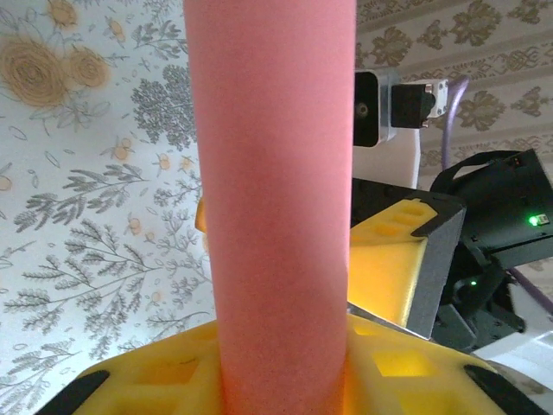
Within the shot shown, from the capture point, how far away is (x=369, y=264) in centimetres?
11.6

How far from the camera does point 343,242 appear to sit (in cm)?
6.2

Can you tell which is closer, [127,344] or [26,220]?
[26,220]

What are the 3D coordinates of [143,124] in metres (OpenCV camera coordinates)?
(-0.123, -0.076, 0.303)

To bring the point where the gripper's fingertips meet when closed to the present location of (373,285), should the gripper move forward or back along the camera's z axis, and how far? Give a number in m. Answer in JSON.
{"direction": "forward", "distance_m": 0.023}

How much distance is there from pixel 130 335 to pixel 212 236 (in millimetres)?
264

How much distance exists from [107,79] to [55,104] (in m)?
0.05

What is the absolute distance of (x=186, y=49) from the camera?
0.36m

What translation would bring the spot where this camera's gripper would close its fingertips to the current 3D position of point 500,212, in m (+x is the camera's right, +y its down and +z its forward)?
(0.137, -0.032, 0.116)

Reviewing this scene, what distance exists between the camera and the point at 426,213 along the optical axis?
0.14 meters

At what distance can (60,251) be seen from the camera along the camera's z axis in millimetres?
233

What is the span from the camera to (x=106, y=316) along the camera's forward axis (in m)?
0.26

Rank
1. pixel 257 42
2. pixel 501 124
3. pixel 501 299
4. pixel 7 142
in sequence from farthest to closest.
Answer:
pixel 501 124 → pixel 501 299 → pixel 7 142 → pixel 257 42

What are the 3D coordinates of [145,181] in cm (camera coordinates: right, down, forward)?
(-12.0, -2.4, 30.1)

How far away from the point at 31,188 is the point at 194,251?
16.3 cm

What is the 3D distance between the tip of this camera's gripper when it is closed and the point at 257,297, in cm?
4.1

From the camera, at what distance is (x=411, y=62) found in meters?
0.60

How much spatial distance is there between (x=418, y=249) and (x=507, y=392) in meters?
0.06

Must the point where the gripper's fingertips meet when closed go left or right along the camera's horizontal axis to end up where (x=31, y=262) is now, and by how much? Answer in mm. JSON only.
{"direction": "left", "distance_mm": 163}

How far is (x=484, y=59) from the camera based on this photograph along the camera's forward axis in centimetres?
55.5

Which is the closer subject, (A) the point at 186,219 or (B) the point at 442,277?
(B) the point at 442,277

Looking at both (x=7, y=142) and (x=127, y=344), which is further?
(x=127, y=344)

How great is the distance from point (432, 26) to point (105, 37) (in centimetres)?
52.9

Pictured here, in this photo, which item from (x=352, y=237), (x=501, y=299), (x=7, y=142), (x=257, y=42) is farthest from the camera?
(x=501, y=299)

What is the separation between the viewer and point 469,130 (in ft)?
1.95

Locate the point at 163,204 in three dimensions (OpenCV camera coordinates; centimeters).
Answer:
(-11.0, -0.3, 31.9)

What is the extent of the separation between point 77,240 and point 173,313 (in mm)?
118
